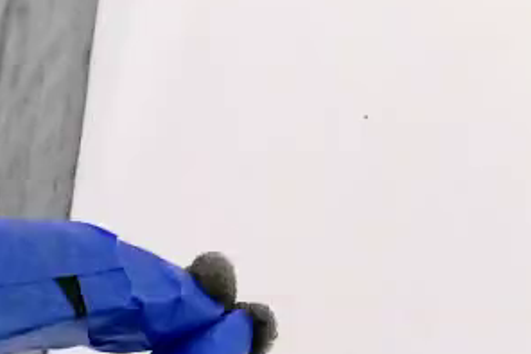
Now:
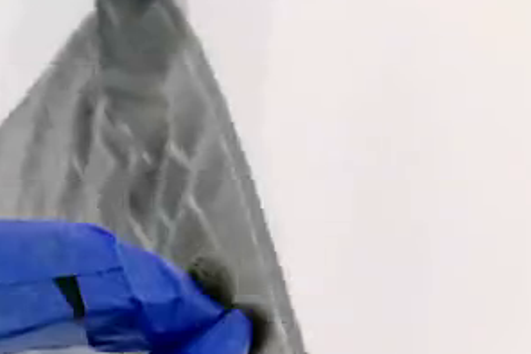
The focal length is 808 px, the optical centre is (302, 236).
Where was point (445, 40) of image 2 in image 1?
out of view
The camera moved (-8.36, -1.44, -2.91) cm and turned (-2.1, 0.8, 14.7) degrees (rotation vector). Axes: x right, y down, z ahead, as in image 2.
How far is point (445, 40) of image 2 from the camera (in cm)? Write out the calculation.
In image 1: out of view, so can't triangulate
Depth ~ 24.8 cm
